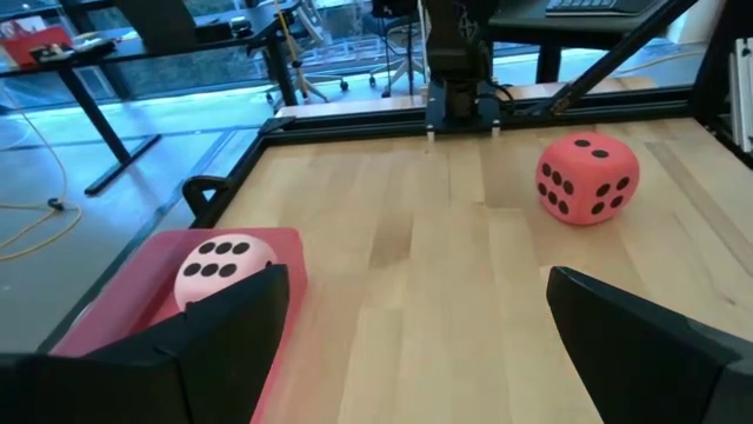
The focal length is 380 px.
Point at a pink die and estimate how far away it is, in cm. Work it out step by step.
Position in the image: (586, 171)
Edge pixels: (587, 133), (587, 224)
Span in pixels = 224 - 133 = 91 px
Real span: about 9.2 cm
Depth = focal length * real span / span in pixels = 380 * 9.2 / 91 = 38.4 cm
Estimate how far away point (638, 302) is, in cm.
8.1
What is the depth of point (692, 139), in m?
0.475
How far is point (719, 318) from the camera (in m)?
0.293
